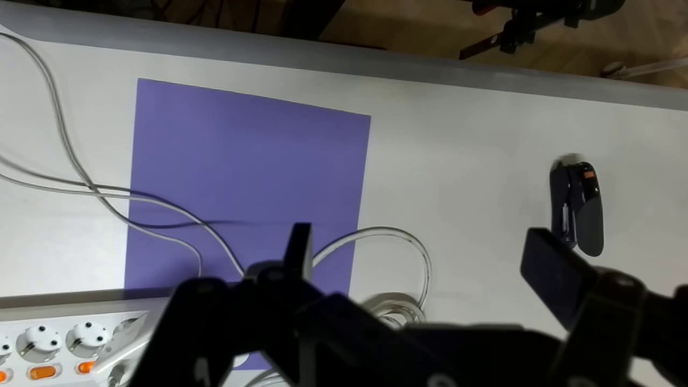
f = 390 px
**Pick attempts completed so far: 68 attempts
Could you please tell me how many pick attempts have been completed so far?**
68 attempts

**Guess how far point (x=566, y=233) is from the lens. Measure in mm. Return JSON.**
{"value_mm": 547}

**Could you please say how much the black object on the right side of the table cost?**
Sorry, the photo can't tell me that.

**please estimate depth for the spot located at (x=65, y=322)
Measure in mm. Return JSON.**
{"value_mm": 388}

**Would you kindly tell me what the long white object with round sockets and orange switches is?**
It is a power strip.

**is point (x=204, y=160) behind point (x=534, y=273) depth-wise
Return JSON.**
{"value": true}

**Camera-wise, point (x=210, y=203) or point (x=621, y=166), which is closer? Return JSON.**
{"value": "point (x=210, y=203)"}

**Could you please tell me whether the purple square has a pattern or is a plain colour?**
The purple square is a plain, solid colour with no printed pattern.

